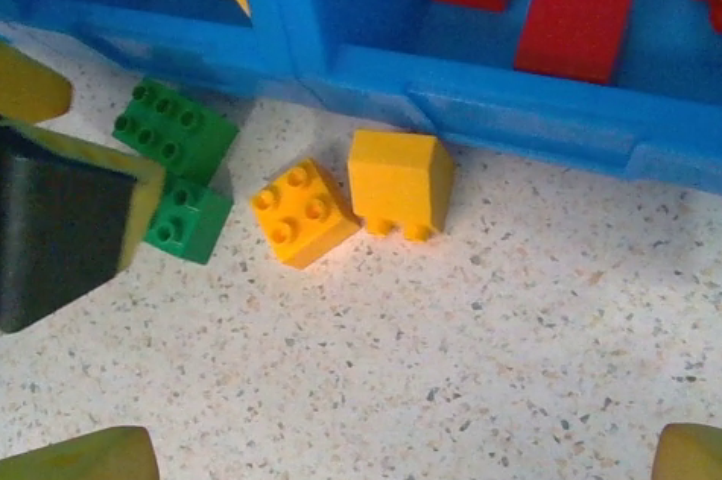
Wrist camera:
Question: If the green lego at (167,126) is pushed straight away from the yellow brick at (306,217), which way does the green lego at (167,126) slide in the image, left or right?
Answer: left

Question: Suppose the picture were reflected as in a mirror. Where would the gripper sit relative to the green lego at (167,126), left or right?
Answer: left

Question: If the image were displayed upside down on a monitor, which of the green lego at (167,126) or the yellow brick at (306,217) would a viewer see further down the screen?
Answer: the green lego

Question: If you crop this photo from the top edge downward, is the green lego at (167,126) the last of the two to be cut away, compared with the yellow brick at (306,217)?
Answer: no

